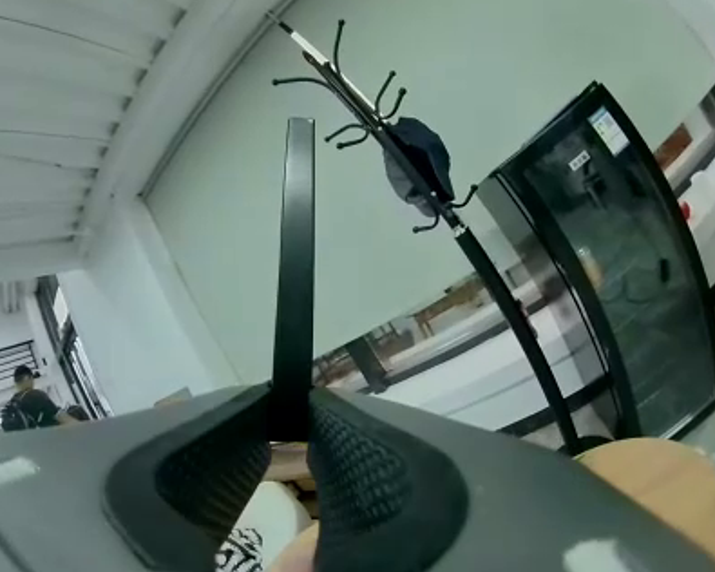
Which one's further back, the surface at <151, 250> or the surface at <259, 102>? Format: JSON
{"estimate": "surface at <151, 250>"}

Tell me how far it is between the surface at <375, 192> and the surface at <339, 218>. [metres] Format: JSON
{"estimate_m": 0.22}

Tell me the depth offset from the surface at <337, 82> to the surface at <375, 192>. [metres] Format: JSON
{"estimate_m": 0.54}

From this vantage point, how far off is the surface at <339, 218>, in metres? Format: JSON
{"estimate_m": 1.34}

